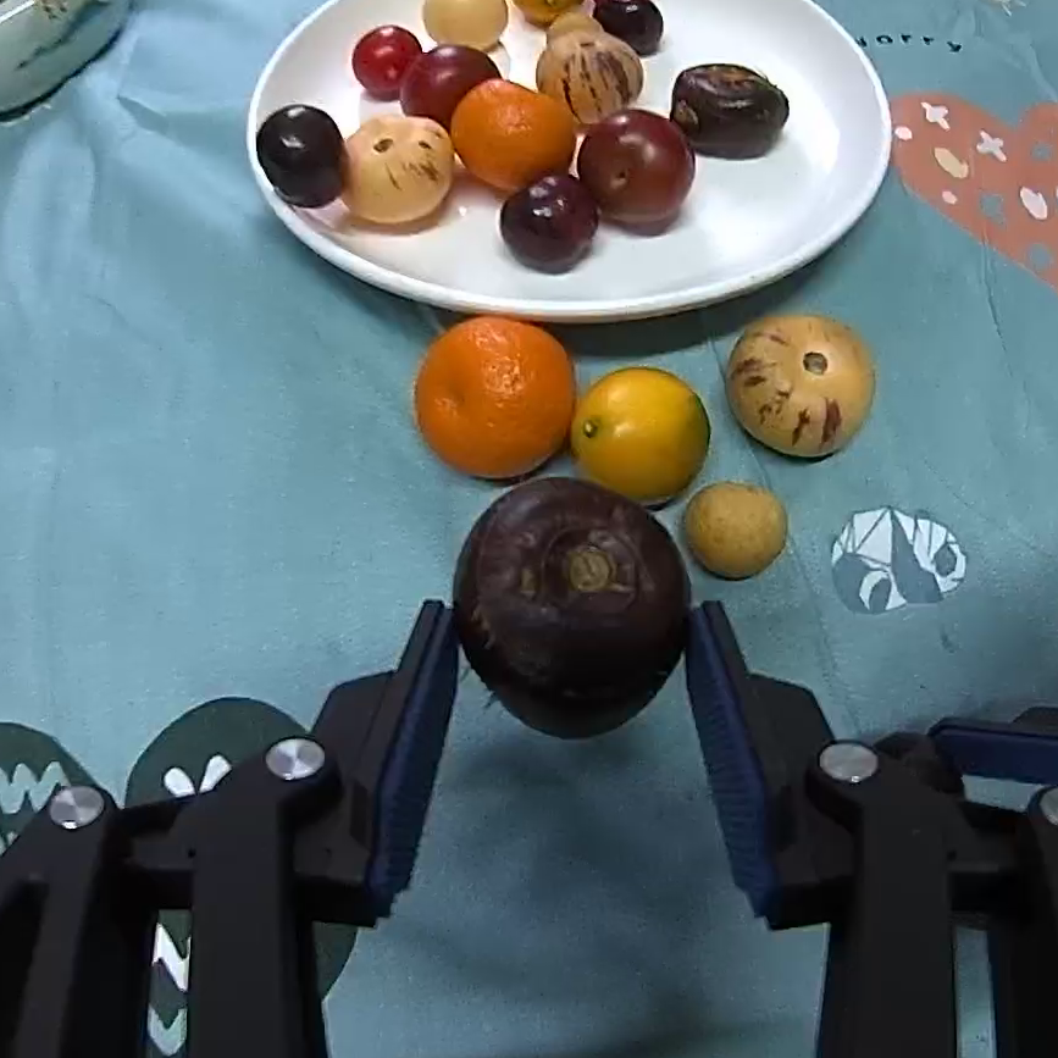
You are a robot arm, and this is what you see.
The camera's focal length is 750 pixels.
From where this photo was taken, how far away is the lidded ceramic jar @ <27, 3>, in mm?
Maybe 278 millimetres.
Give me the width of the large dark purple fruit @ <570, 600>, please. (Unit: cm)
Close to 4.2 centimetres.
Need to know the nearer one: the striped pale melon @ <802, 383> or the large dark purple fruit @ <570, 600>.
Looks like the large dark purple fruit.
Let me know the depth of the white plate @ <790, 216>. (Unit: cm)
Its depth is about 26.0 centimetres.
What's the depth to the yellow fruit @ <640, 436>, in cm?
Looks like 19.4 centimetres.
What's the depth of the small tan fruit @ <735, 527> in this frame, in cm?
Roughly 19.4 centimetres from the viewpoint.
